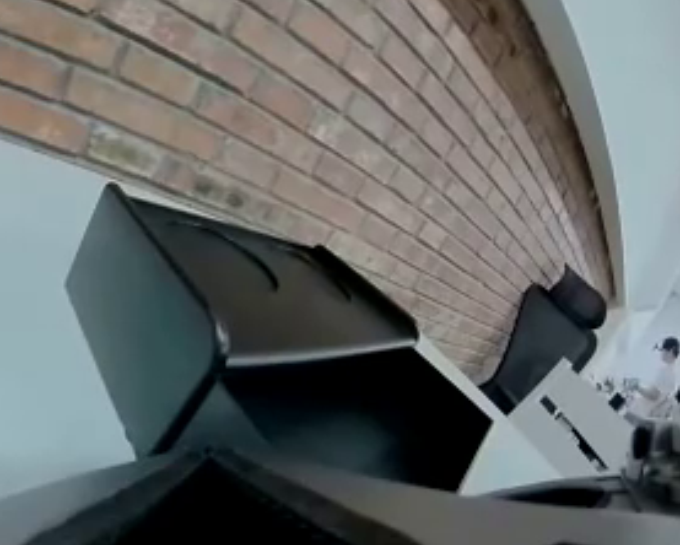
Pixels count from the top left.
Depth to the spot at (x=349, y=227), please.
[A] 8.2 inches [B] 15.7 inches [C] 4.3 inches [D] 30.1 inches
D

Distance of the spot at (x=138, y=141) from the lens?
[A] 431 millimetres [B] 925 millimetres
A

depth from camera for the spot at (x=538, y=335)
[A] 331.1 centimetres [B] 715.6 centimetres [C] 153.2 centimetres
C

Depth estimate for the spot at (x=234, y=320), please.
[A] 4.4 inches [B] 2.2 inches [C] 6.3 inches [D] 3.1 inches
C

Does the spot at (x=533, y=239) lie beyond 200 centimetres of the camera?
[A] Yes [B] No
B

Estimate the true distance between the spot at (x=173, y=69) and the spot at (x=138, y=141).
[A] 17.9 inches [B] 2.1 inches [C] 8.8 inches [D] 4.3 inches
D

